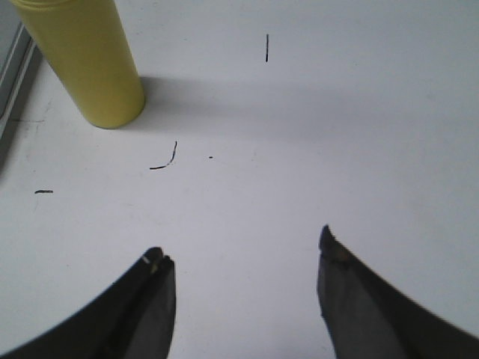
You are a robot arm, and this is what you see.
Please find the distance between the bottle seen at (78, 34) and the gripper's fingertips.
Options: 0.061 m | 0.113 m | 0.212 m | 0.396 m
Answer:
0.212 m
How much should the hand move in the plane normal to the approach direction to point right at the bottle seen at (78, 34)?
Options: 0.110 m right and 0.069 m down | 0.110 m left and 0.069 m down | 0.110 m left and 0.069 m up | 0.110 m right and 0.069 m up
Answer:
0.110 m left and 0.069 m up
